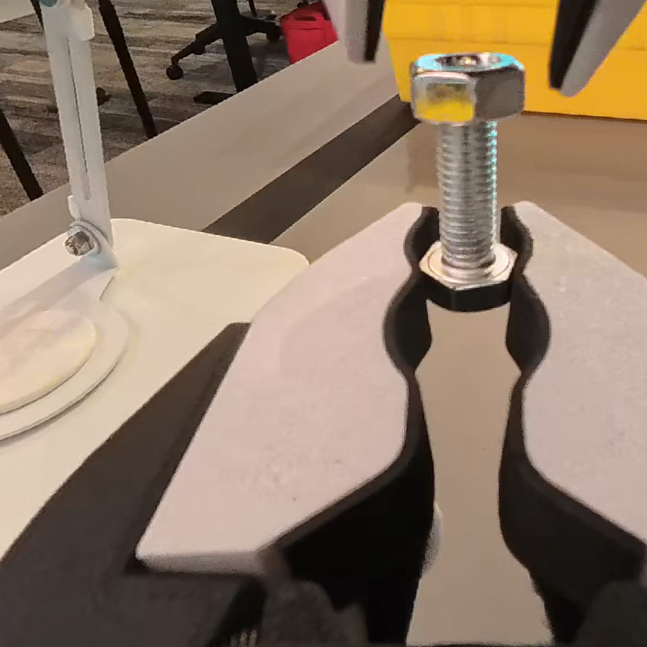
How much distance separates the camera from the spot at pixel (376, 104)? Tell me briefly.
From where the picture was taken, the spot at pixel (376, 104) is about 19.2 in away.

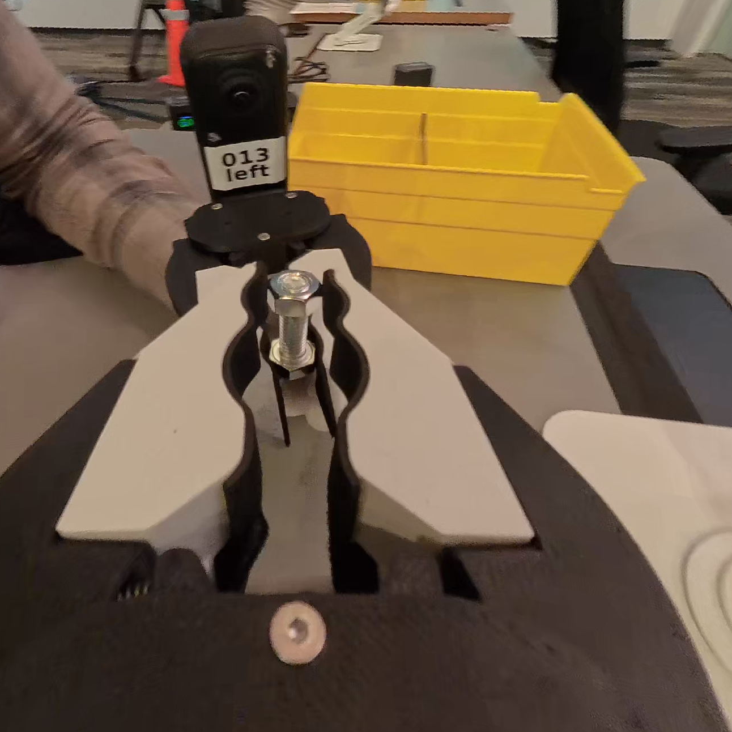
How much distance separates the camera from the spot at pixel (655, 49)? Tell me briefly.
From where the picture was taken, the spot at pixel (655, 49) is about 167.2 in away.

